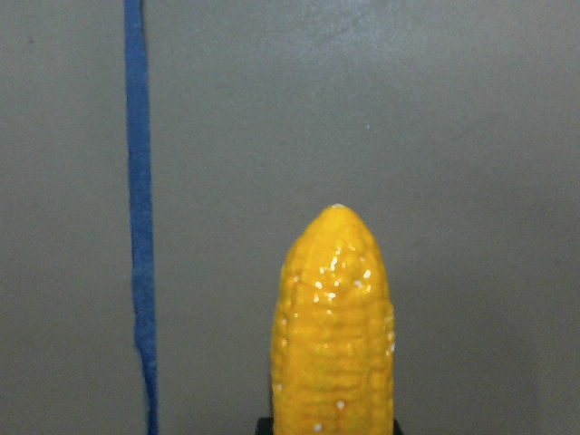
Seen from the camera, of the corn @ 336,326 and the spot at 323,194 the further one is the spot at 323,194.
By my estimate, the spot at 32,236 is 18 cm from the camera.
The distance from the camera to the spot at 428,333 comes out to 17 cm.
